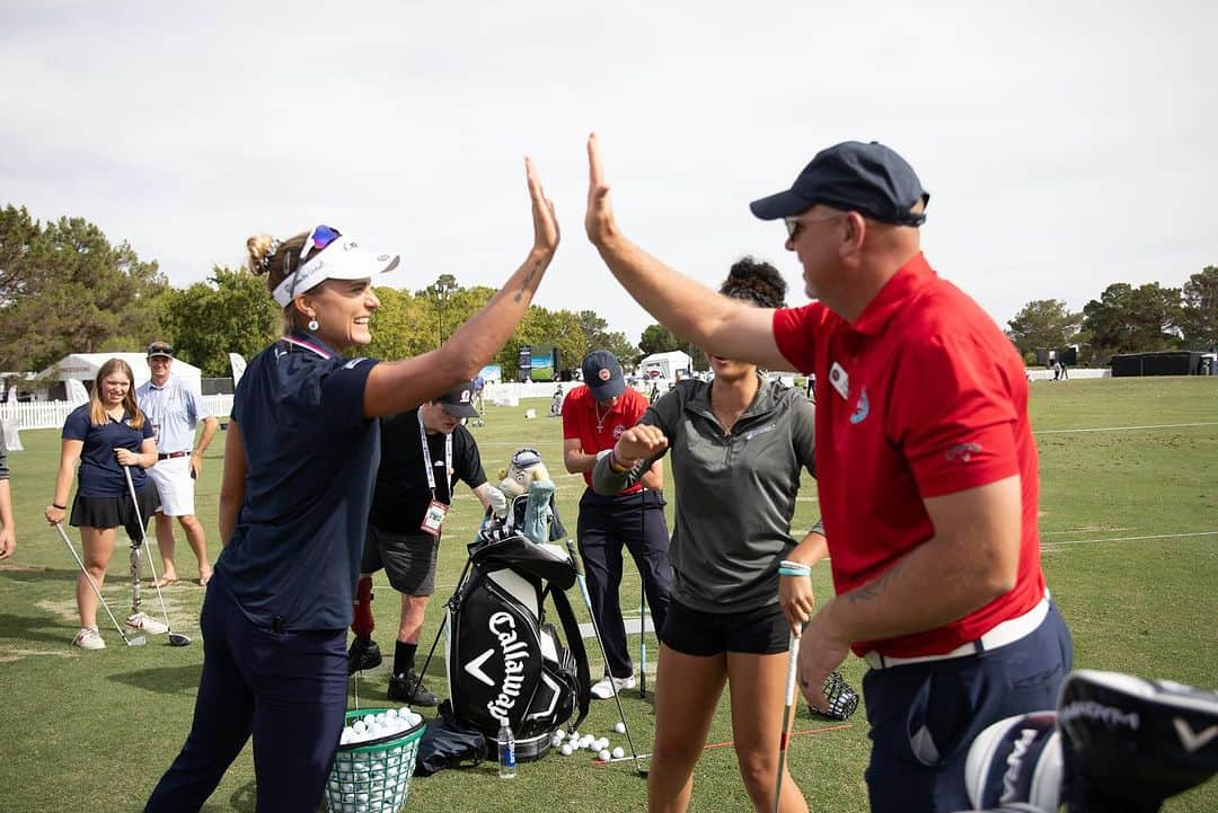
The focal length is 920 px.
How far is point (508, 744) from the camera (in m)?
5.023
